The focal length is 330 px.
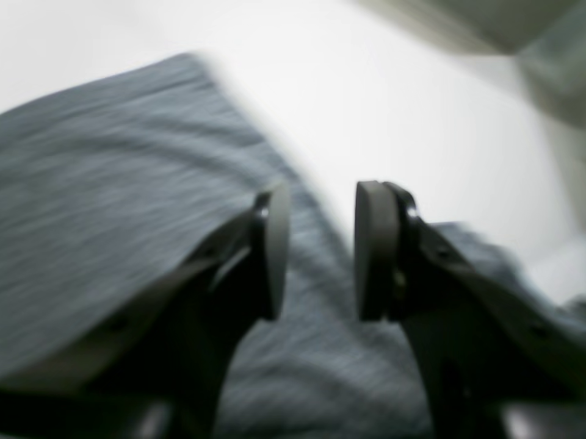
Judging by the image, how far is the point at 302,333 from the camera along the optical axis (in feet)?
0.720

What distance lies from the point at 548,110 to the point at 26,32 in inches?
27.73

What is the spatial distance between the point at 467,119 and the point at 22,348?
0.480 m

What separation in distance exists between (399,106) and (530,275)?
0.236m

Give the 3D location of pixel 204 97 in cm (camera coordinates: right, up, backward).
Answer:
(-6.8, 9.5, -26.7)

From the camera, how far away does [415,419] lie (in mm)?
221

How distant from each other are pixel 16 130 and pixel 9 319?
10.9 cm

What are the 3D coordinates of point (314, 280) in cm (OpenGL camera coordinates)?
(1.6, -4.4, -23.9)

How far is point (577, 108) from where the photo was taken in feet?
1.924

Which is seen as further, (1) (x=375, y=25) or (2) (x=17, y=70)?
(1) (x=375, y=25)

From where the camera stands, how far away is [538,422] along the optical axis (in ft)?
0.122

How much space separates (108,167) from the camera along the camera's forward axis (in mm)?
217

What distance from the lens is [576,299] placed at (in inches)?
13.83

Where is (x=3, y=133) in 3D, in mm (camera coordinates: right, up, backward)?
(-164, 49, -204)

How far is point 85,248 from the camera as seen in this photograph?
0.193 metres

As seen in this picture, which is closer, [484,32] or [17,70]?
[17,70]

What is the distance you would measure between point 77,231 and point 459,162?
36.7cm

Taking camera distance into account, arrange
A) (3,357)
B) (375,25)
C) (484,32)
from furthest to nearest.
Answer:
(484,32), (375,25), (3,357)

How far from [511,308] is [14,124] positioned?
0.262m

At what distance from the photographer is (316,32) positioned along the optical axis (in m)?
0.362

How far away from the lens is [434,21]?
0.503m

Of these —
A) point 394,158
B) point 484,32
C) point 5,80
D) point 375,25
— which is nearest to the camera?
point 5,80

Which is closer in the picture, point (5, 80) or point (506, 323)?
point (506, 323)
